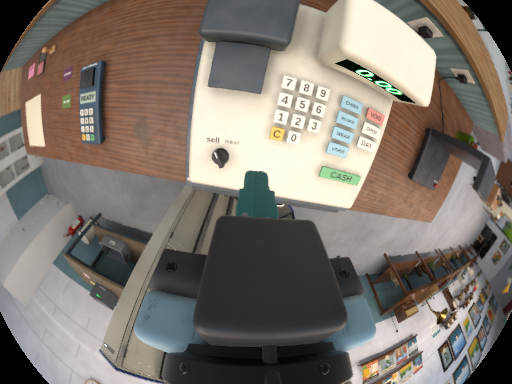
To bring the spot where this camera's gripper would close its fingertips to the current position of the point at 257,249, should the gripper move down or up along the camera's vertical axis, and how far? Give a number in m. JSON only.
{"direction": "down", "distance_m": 0.027}

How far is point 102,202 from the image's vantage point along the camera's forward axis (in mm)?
1654

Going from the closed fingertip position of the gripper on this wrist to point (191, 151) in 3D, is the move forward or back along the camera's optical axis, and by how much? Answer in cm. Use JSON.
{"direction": "forward", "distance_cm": 13.0}

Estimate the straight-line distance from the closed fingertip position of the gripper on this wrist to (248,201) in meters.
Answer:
0.057

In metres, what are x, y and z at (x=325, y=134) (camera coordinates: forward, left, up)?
(0.279, -0.126, 0.104)

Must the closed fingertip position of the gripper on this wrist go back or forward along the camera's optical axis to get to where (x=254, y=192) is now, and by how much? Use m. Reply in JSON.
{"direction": "back", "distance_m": 0.041}

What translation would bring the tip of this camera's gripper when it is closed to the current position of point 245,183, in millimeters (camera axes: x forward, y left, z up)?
(-28, 9, -6)

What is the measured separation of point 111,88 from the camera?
325mm

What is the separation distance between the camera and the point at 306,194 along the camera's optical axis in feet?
1.129

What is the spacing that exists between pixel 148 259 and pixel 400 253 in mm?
3685

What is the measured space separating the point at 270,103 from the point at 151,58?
15.04 inches

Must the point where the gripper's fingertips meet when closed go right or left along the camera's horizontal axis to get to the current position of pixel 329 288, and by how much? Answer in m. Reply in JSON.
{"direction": "right", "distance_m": 0.016}

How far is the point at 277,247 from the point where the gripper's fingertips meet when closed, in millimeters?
130

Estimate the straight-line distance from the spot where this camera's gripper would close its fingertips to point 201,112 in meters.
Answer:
0.181

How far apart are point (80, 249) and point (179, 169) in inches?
121.01

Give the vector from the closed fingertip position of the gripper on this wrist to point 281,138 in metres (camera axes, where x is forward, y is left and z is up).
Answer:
(0.110, -0.044, 0.078)

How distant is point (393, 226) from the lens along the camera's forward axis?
1.849 meters

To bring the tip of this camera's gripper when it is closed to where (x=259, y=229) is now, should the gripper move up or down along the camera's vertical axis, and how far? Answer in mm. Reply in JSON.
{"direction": "down", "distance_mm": 24}

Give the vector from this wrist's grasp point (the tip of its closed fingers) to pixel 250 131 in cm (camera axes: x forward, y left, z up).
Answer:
(11.2, 0.9, 9.1)

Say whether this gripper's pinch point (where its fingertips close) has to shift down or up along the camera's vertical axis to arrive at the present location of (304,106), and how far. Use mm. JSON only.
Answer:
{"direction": "up", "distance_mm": 127}
